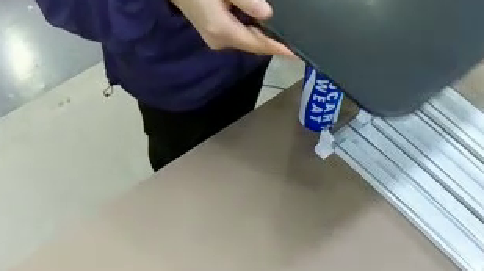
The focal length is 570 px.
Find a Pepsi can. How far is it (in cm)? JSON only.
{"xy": [312, 105], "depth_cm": 69.9}
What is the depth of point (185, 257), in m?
0.635
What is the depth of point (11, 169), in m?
1.732
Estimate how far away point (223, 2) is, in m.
0.540
